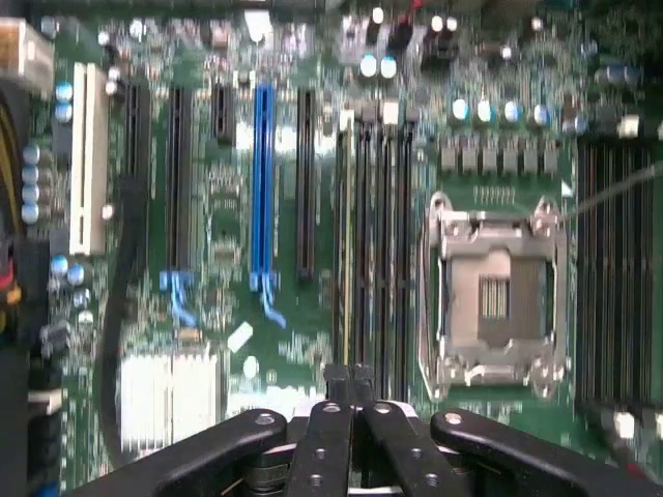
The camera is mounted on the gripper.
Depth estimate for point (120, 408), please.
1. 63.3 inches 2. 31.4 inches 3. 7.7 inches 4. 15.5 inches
3.
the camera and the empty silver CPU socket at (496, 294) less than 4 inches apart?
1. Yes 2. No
2.
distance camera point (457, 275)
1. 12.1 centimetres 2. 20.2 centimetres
2.
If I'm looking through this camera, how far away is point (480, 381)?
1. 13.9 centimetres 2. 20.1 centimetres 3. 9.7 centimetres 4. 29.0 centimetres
2.
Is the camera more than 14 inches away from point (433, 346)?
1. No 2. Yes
1.
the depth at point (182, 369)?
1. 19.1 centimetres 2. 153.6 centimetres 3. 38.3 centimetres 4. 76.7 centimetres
1.
